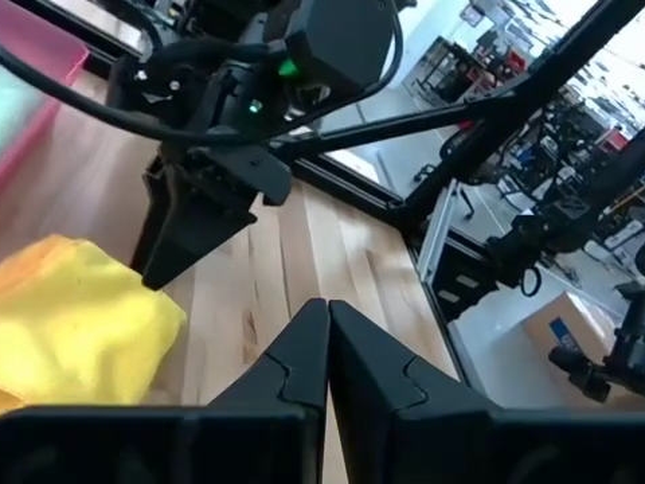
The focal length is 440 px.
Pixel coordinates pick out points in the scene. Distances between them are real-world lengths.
| the spot at (609, 330) to the spot at (642, 98) straight line | 285 centimeters. |
| the spot at (609, 330) depth value | 292 centimeters. |
| more distant: the spot at (18, 183) or the spot at (642, 98) | The spot at (642, 98). |
| sensor-to-spot at (239, 386) distance | 6 centimeters. |
| the spot at (608, 269) vs the spot at (308, 179) nearer camera | The spot at (308, 179). |
| camera-to-spot at (414, 118) distance | 55 centimeters. |
| true distance the spot at (239, 386) to the spot at (414, 118) | 53 centimeters. |
